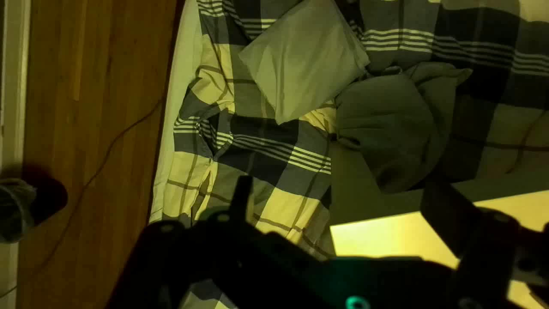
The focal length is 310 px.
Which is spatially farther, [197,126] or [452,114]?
[197,126]

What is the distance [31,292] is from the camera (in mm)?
1783

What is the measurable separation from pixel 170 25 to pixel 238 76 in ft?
2.782

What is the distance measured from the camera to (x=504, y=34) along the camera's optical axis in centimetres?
56.1

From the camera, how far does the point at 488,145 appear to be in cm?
59.3

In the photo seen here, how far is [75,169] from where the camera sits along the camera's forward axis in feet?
5.147

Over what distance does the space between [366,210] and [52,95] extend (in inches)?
67.48

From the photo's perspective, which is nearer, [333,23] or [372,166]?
[372,166]

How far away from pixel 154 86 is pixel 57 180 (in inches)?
29.14

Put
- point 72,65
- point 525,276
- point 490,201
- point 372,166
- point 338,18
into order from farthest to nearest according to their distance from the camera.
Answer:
1. point 72,65
2. point 338,18
3. point 372,166
4. point 490,201
5. point 525,276

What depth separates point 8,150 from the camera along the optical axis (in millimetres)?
1499

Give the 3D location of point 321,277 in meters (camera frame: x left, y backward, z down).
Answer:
(-0.011, -0.078, 0.030)

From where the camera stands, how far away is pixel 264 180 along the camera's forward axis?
0.677 metres

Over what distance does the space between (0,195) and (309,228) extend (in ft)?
4.703

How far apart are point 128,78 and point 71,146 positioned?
0.467m

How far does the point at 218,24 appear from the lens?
669 millimetres

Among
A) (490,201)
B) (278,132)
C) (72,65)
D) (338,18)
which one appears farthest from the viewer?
(72,65)

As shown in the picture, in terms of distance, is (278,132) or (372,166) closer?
(372,166)

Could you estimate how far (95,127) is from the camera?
4.923 feet

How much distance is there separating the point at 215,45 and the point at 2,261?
1.810 metres

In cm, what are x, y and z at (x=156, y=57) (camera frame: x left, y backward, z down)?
(52.4, -137.7, -43.1)

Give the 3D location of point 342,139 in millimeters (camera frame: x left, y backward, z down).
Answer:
(-117, -558, -29)

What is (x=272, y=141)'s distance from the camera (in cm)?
67.0
